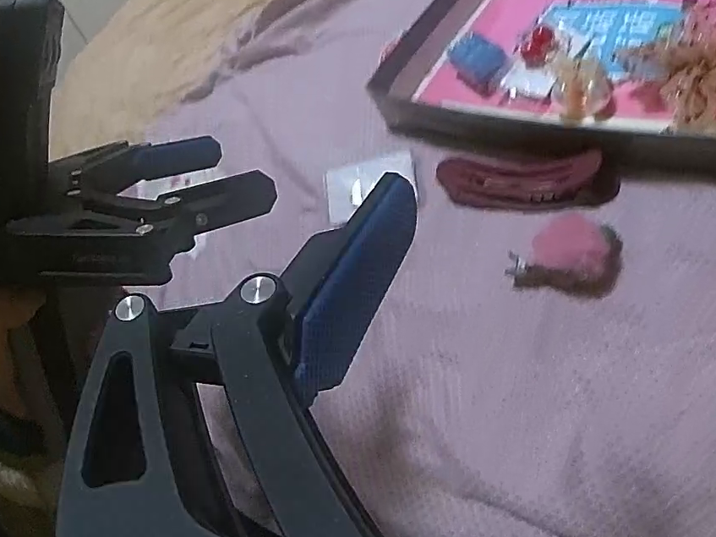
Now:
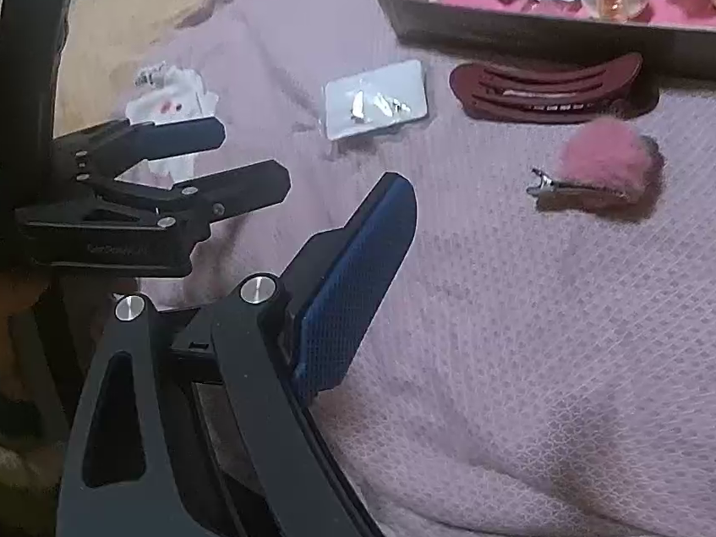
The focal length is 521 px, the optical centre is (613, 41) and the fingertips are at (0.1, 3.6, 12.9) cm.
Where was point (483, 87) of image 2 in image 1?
[466, 178]
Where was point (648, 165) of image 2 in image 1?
[607, 250]
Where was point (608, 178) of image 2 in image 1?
[572, 262]
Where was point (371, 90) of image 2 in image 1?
[367, 178]
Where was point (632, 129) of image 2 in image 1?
[595, 218]
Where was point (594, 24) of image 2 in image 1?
[561, 125]
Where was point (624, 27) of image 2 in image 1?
[587, 129]
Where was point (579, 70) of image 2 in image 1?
[549, 163]
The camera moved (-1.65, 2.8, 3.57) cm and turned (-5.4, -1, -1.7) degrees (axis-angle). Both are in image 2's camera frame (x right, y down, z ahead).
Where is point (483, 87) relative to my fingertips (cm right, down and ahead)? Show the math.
Same point in image 1: (466, 178)
Lens distortion: too large to triangulate
Depth ≈ 27.5 cm
Right of the camera ≈ -7.0 cm
Down from the camera ≈ 2.5 cm
Offset = (right, down, depth) - fingertips = (-7.0, 2.5, 27.5) - (0.1, 3.6, 12.9) = (-7.1, -1.1, 14.6) cm
Is that point where the fingertips would close? no
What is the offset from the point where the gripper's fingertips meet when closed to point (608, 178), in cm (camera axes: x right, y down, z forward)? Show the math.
Same point in image 1: (572, 262)
Lens distortion: too large to triangulate
Depth ≈ 20.7 cm
Right of the camera ≈ -0.2 cm
Down from the camera ≈ 5.6 cm
Offset = (right, down, depth) - fingertips = (-0.2, 5.6, 20.7) - (0.1, 3.6, 12.9) = (-0.3, 2.0, 7.8) cm
Is that point where the fingertips would close? no
